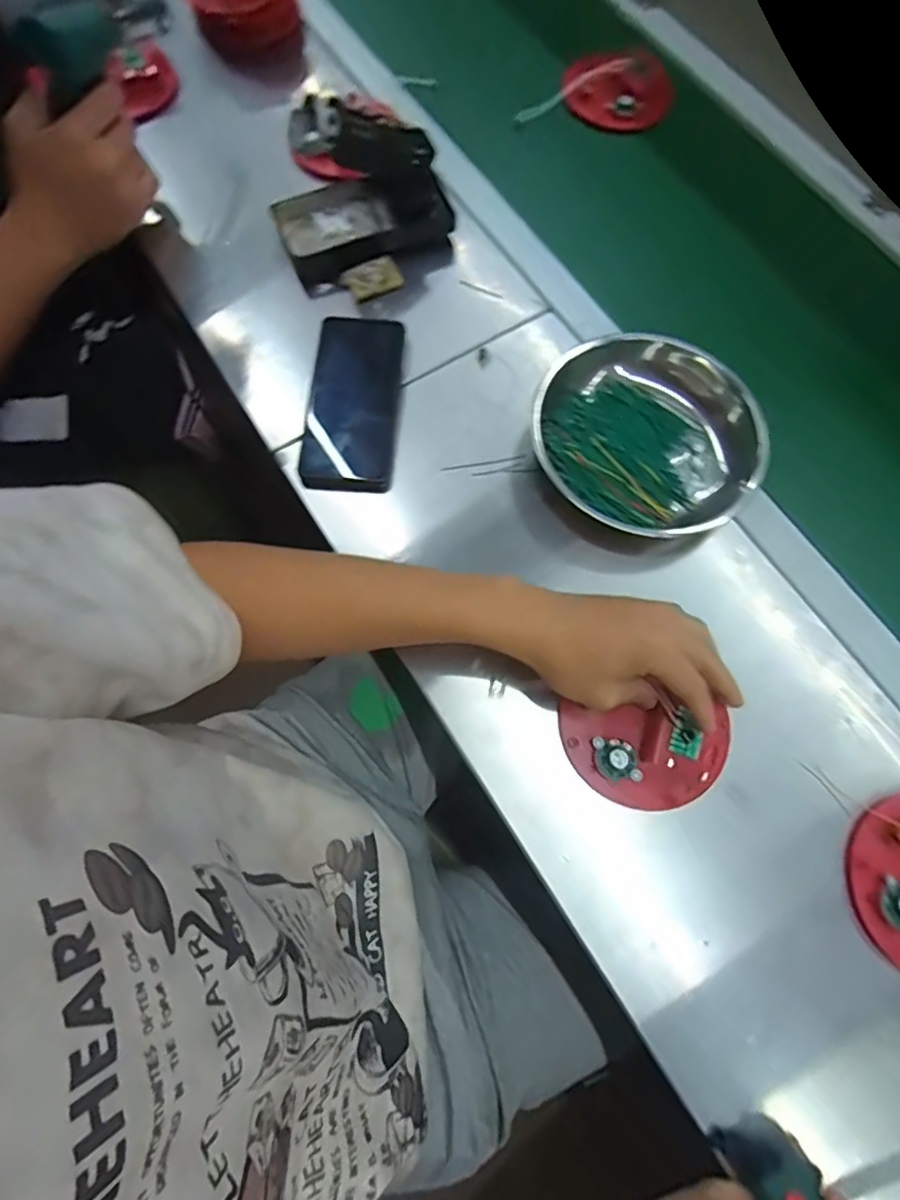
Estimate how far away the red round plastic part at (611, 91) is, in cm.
61.9
